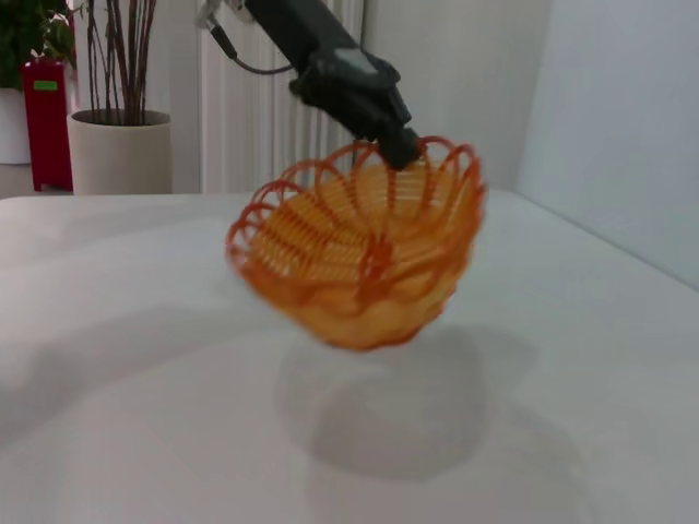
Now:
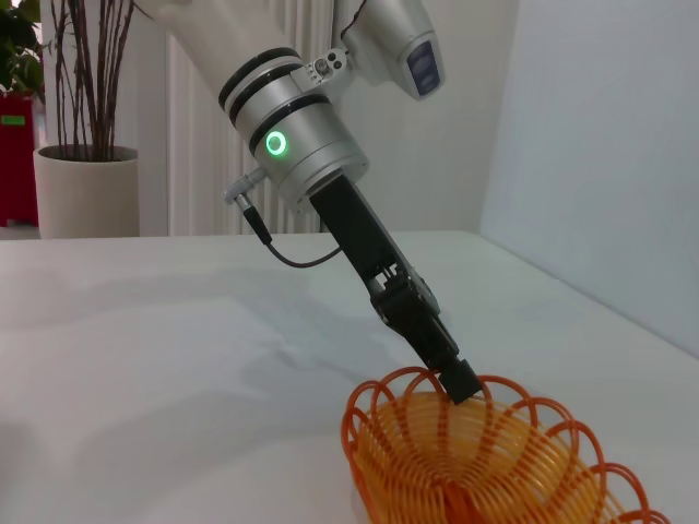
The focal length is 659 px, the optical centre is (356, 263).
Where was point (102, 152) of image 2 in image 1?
[133, 116]
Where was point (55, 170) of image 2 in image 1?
[88, 134]
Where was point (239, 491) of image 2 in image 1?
[292, 424]
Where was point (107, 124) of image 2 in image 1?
[138, 89]
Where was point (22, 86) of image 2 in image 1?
[53, 51]
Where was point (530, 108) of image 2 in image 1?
[570, 62]
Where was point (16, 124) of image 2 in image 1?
[49, 90]
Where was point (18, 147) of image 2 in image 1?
[50, 112]
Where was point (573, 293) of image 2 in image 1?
[612, 248]
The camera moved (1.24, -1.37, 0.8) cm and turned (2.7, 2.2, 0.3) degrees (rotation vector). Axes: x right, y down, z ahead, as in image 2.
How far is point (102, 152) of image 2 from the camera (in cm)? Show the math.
Same point in image 1: (133, 116)
Lens distortion: small
Corrected for the turn = (133, 116) rotated by (-2.7, -2.2, -0.3) degrees = (106, 148)
Disparity in x = 106 - 102 = 4 px, too small to triangulate
Depth by eye ~ 226.8 cm
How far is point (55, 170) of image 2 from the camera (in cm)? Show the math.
Same point in image 1: (88, 134)
Lens distortion: small
Corrected for the turn = (88, 134) rotated by (-2.7, -2.2, -0.3) degrees = (60, 166)
Disparity in x = 60 - 55 = 5 px, too small to triangulate
Depth by eye ~ 208.3 cm
